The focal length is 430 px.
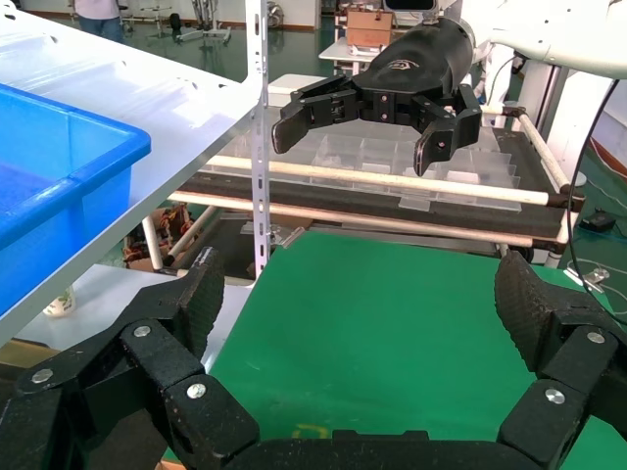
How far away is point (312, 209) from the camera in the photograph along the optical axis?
1003mm

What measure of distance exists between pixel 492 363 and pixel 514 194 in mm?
463

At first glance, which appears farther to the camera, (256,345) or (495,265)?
(495,265)

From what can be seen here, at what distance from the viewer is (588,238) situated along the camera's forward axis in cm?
241.2

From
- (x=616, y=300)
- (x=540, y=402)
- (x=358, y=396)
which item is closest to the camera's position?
(x=540, y=402)

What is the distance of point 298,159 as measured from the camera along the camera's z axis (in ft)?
3.585

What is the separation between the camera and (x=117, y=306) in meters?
0.821

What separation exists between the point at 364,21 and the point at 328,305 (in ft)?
8.746

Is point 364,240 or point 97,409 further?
point 364,240

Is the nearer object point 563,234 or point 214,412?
point 214,412

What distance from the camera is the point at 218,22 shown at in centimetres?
517.6

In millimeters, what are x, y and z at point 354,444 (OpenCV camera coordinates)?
(7, 36, 72)

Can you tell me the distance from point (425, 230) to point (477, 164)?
0.257m

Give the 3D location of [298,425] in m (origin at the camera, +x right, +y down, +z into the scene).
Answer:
(-0.018, 0.227, 0.505)

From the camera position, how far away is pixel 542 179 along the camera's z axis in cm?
102.7

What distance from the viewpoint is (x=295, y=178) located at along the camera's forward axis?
3.441ft

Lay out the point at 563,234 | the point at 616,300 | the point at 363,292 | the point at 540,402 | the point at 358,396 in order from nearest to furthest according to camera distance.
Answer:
the point at 540,402, the point at 358,396, the point at 363,292, the point at 563,234, the point at 616,300

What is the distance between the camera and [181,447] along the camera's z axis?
0.086 m

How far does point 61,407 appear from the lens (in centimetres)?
8.8

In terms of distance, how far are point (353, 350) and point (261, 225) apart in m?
0.264

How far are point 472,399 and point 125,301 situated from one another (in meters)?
0.644

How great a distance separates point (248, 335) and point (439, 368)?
10.76 inches

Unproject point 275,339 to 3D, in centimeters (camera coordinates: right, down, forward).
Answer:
(-5.3, 15.0, 61.5)
